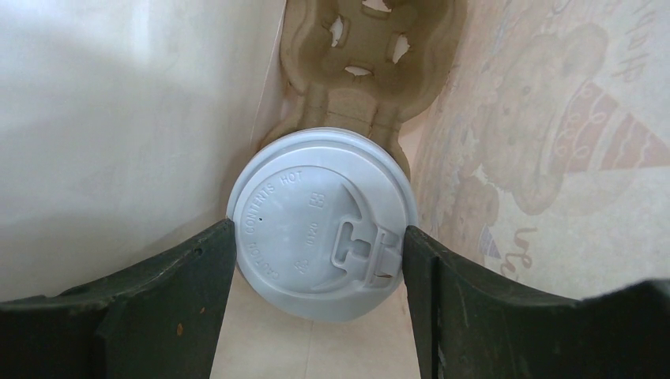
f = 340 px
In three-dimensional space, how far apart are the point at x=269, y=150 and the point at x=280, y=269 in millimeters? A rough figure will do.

52 mm or so.

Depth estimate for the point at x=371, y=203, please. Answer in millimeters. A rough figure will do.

141 mm.

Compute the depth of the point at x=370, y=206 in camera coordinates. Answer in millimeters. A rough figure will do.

Roughly 141 mm.

